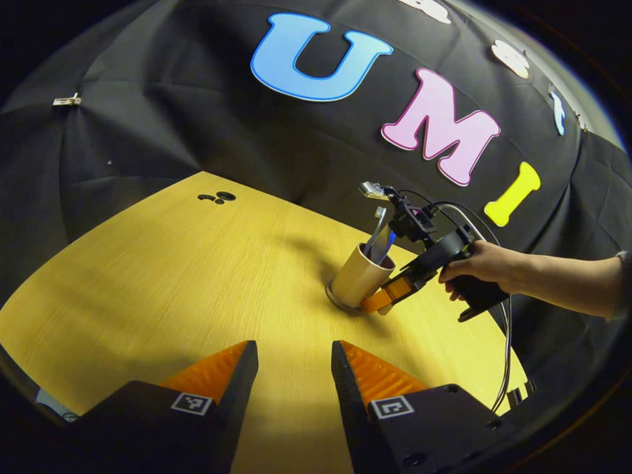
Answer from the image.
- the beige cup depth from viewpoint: 14.5 in
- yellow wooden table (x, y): (150,288)
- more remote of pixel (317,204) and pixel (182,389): pixel (317,204)
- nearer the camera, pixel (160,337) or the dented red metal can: not in this picture
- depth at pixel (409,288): 12.7 in
